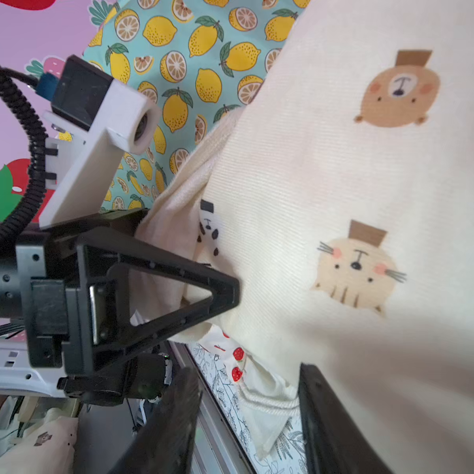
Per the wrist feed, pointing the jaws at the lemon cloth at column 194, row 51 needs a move up.
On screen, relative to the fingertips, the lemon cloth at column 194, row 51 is higher.
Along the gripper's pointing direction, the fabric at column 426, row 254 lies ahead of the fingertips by 0.8 in.
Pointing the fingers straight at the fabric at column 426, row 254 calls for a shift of 2.5 in right and 1.6 in up.
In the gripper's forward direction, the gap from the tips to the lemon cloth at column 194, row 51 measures 7.8 in.
